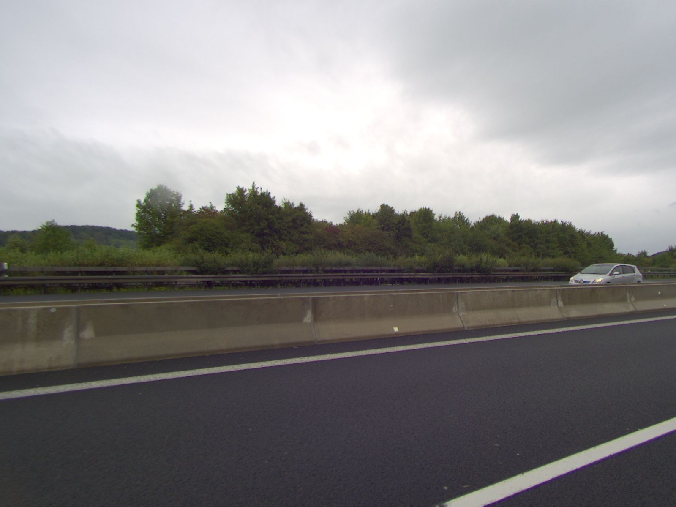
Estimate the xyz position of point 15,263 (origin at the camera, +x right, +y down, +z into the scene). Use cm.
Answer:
(-1381, 41, 1879)

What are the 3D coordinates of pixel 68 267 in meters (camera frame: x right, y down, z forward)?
(-11.90, 0.58, 19.22)

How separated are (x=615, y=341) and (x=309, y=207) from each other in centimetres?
4835

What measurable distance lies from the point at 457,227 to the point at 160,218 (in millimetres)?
45208

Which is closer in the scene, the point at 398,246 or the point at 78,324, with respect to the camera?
the point at 78,324

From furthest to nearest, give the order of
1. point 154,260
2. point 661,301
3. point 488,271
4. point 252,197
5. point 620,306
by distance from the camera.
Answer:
point 252,197
point 488,271
point 154,260
point 661,301
point 620,306

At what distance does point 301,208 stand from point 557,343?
156 feet

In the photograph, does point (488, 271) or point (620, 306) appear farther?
point (488, 271)

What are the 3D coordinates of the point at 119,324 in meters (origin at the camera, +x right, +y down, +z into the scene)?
(-3.13, 0.98, 6.19)

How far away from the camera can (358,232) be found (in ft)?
186

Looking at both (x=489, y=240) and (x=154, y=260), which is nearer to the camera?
(x=154, y=260)

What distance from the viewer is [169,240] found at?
47775 millimetres

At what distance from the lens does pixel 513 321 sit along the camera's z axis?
31.6 feet

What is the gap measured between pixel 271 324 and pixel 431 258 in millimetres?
22218

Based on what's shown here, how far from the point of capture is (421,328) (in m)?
8.41

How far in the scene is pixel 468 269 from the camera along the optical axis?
29850 millimetres

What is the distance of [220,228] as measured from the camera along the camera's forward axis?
46024 mm

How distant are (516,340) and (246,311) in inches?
190

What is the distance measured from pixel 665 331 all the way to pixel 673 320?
2.30 meters

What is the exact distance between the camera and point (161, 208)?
51754 millimetres

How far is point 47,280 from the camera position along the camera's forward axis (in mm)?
18750

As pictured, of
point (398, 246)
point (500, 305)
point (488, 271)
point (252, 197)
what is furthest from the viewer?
point (398, 246)

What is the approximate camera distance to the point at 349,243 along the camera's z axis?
54666 millimetres
